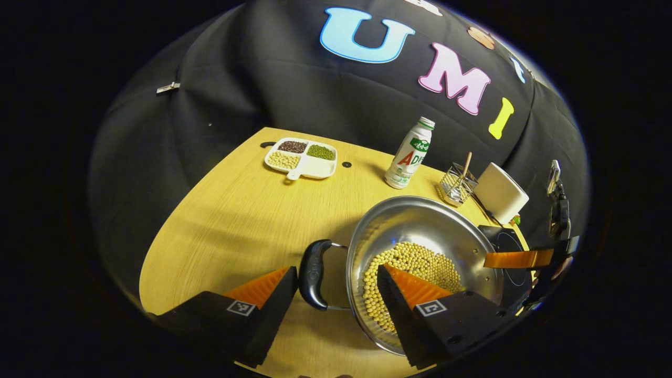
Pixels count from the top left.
Find a pot and give the pixel. (420, 246)
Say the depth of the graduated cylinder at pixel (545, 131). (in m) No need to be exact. not in frame
How far is pixel (235, 244) from where the picture was taken? (in m) No need to be exact. 0.18
How far off is pixel (228, 209) from whoever took this picture? (in m) No need to be exact. 0.22
